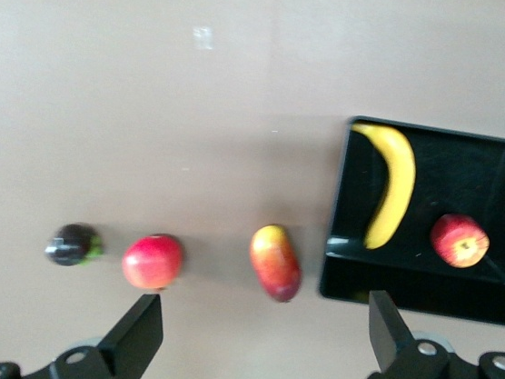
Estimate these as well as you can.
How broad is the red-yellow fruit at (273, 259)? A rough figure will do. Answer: about 6 cm
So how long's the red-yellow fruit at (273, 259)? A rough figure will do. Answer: about 12 cm
